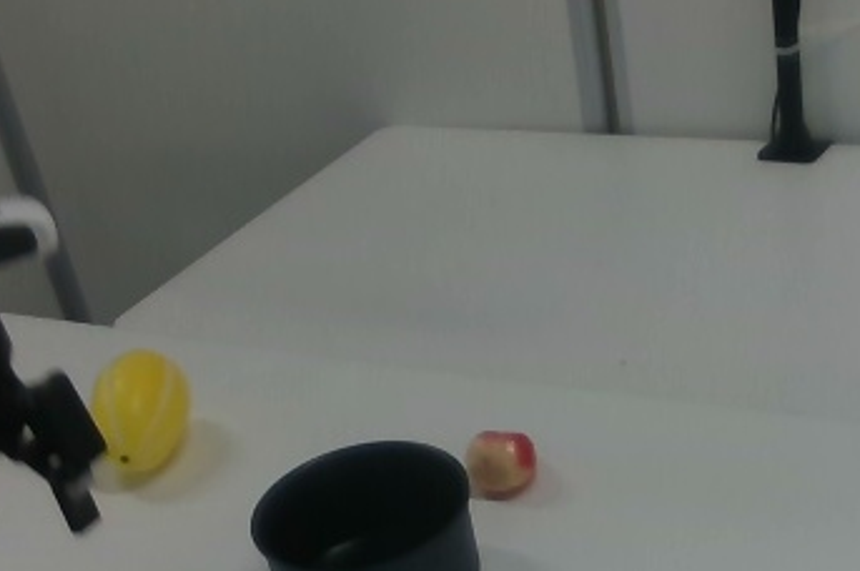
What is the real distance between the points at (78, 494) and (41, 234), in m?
0.159
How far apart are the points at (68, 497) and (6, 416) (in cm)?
6.1
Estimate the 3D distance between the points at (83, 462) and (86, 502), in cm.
3.6
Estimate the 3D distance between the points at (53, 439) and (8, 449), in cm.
3.3
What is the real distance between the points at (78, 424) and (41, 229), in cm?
11.7
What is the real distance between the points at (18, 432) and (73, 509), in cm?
5.7
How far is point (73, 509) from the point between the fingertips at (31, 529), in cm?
5.3
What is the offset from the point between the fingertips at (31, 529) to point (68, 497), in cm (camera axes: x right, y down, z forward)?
3.6, -2.1, -3.8
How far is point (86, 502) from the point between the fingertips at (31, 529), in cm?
5.9
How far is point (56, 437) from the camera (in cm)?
89.6
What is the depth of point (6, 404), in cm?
90.0
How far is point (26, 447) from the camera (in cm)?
91.2
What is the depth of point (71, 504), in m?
0.931
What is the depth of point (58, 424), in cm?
89.5
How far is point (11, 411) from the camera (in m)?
0.903
